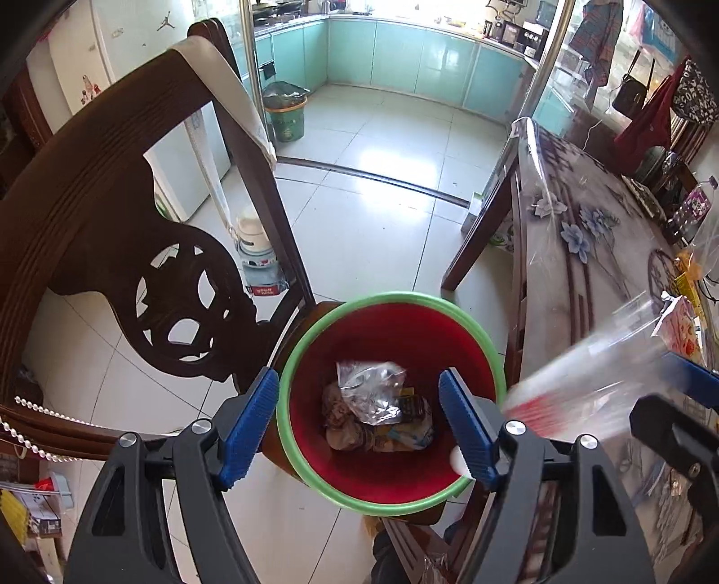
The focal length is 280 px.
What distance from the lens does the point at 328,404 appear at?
0.400 metres

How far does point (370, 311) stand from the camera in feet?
1.066

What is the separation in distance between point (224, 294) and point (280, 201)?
148 millimetres

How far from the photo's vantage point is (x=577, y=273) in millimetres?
254

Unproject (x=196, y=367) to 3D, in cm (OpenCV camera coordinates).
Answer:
(-20.3, 8.0, 29.3)

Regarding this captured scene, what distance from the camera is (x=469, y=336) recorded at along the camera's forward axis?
29.4 centimetres

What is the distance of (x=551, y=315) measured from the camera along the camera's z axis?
236 mm

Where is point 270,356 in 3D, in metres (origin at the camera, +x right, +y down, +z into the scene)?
(-0.157, 0.094, 0.459)

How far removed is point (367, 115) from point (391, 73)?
0.670 metres

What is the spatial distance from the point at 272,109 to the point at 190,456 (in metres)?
1.771

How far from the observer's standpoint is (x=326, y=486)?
0.707 feet

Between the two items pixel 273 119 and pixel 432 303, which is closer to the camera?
pixel 432 303

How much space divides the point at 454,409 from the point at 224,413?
8.5 cm

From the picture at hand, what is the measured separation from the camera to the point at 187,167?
3.409 feet

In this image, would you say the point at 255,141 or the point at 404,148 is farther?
the point at 404,148

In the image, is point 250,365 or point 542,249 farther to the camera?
point 250,365

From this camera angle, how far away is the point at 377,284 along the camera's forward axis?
1.091m
